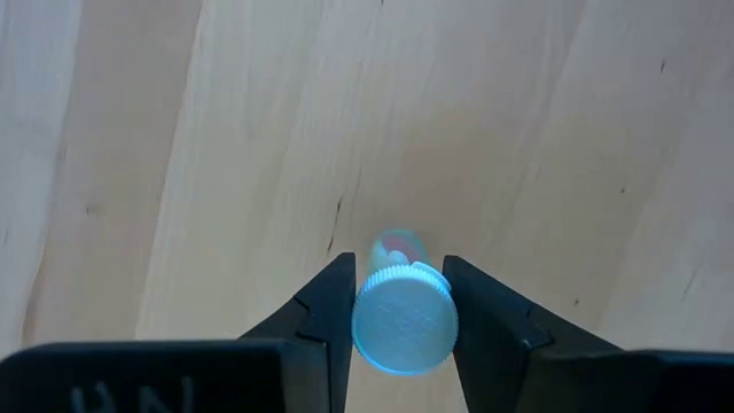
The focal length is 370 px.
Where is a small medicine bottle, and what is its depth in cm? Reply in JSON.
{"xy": [400, 316], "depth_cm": 8.8}
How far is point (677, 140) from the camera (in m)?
0.137
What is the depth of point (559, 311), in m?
0.149
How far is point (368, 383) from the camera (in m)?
0.160
